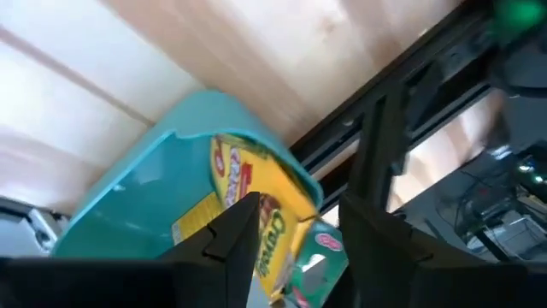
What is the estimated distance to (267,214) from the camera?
0.133 meters

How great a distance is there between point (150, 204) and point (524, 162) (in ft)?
7.137

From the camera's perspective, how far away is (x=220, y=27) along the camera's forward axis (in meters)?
0.151

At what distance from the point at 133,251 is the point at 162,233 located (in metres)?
0.027

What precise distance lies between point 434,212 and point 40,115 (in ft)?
7.405

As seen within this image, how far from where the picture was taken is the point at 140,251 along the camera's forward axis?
218mm

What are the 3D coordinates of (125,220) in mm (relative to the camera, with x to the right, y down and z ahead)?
(-115, 50, 215)

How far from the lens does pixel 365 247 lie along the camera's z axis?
8.1 cm

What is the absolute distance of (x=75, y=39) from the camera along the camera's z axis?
0.442 feet

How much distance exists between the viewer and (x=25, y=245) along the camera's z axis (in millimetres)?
204

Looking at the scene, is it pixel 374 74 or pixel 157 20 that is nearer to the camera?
pixel 157 20

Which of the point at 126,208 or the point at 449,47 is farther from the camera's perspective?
the point at 126,208

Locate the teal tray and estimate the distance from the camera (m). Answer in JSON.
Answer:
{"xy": [146, 197], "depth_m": 0.209}

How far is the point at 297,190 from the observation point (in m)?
0.128

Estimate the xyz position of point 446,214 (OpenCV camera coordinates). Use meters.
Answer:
(1.209, 0.405, 1.936)

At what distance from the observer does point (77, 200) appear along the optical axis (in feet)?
0.644

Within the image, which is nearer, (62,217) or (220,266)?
(220,266)

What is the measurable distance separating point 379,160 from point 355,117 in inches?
1.57
